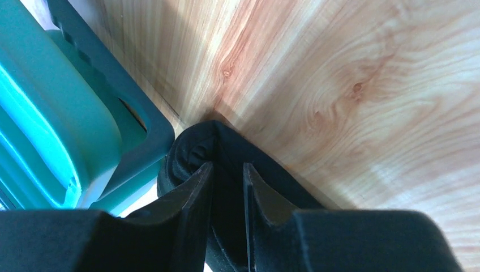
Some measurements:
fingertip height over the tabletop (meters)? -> To bring its tips level with the tabletop, the hand must descend 0.021 m.
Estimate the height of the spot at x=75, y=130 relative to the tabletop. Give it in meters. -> Relative to the tabletop, the height of the spot at x=75, y=130 is 0.078 m.
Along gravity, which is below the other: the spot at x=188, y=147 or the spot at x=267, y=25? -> The one that's lower is the spot at x=267, y=25.
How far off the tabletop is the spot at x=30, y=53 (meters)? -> Measured up from the tabletop, the spot at x=30, y=53 is at 0.074 m.
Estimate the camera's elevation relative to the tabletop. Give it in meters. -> The lens's height over the tabletop is 0.093 m.
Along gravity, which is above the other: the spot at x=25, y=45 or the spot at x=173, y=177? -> Of the spot at x=25, y=45 and the spot at x=173, y=177, the spot at x=25, y=45 is higher.
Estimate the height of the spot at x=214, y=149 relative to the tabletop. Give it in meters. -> Measured up from the tabletop, the spot at x=214, y=149 is at 0.017 m.
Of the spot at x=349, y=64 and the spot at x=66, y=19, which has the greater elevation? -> The one that's higher is the spot at x=66, y=19.
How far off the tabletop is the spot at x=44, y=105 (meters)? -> The spot at x=44, y=105 is 0.082 m above the tabletop.
